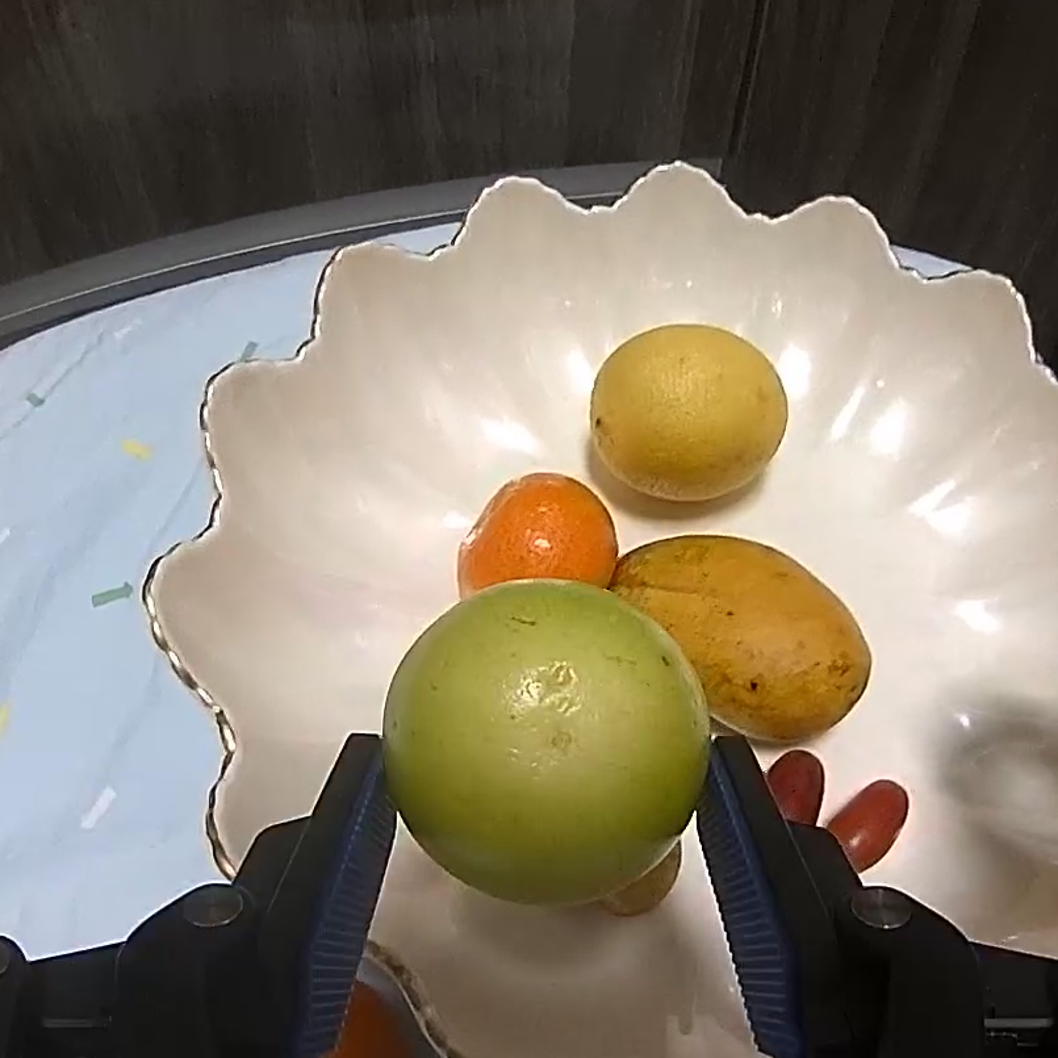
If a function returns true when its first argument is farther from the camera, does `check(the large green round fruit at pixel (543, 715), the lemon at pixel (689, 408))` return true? no
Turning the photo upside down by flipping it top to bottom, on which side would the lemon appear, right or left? right
